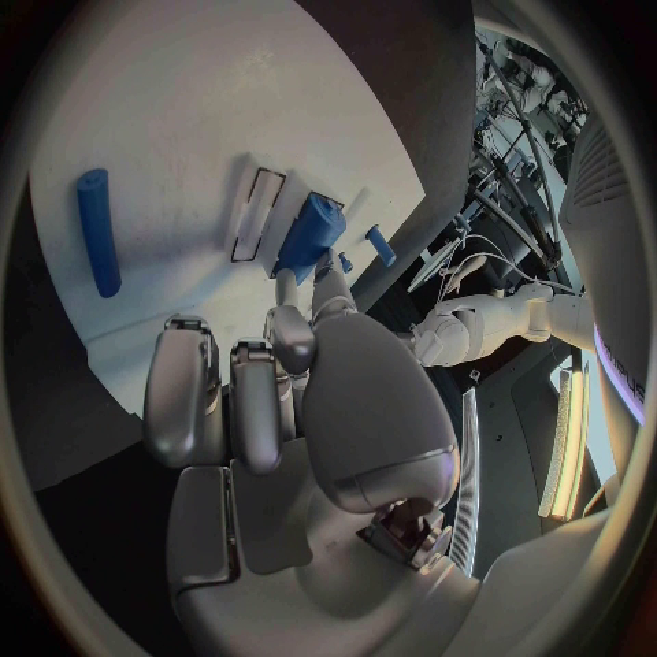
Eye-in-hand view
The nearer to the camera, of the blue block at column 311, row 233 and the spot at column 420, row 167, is the blue block at column 311, row 233.
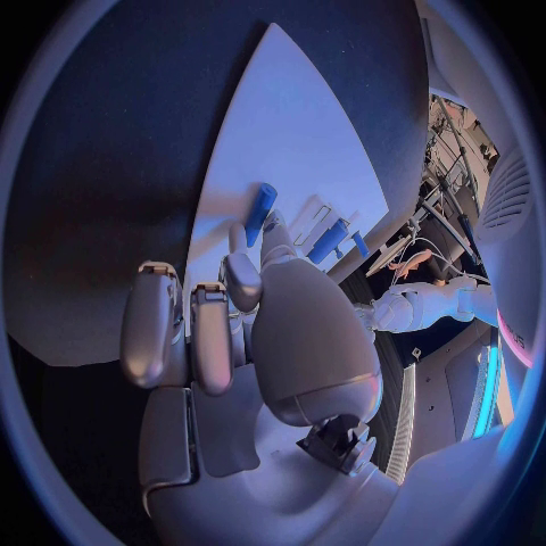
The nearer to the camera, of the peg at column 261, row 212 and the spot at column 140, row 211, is the spot at column 140, row 211.
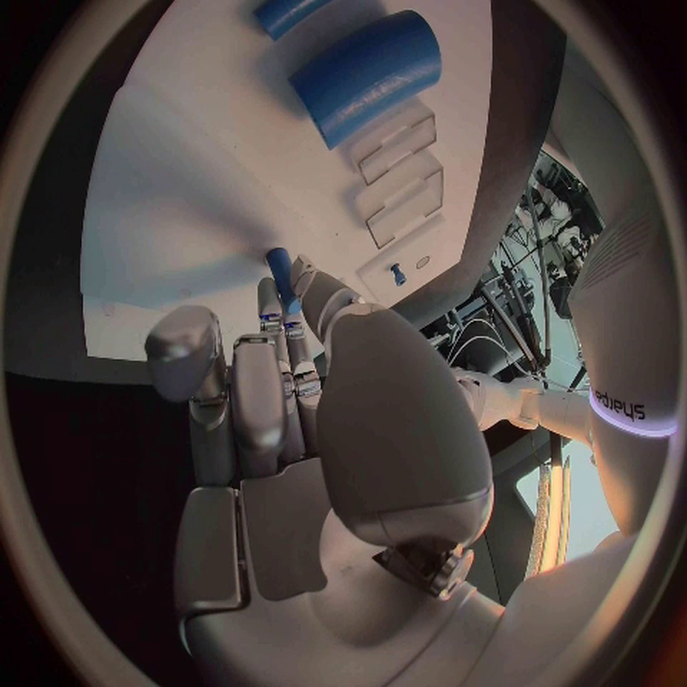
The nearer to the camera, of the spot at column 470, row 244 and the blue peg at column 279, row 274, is the blue peg at column 279, row 274.
